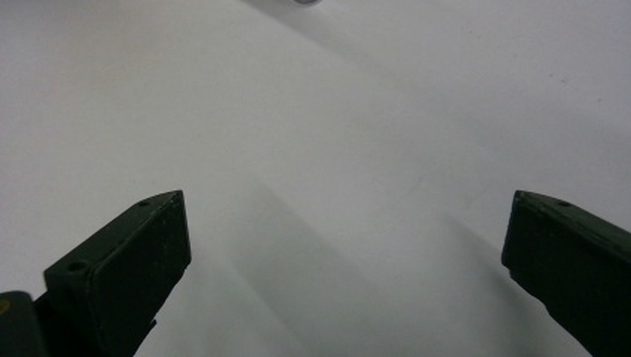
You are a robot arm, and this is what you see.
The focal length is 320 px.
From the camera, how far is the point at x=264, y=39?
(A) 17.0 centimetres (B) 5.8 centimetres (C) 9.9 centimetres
(A)
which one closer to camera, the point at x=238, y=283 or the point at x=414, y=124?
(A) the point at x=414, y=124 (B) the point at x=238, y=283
(B)
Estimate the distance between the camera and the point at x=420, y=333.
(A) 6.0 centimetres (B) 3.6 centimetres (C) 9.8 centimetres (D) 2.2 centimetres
(C)
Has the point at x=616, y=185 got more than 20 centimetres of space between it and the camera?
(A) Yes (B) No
(B)
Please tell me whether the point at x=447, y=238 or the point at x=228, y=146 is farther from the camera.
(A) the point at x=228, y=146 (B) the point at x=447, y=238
(A)
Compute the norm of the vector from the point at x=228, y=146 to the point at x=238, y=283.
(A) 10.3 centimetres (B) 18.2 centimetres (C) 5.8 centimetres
(C)
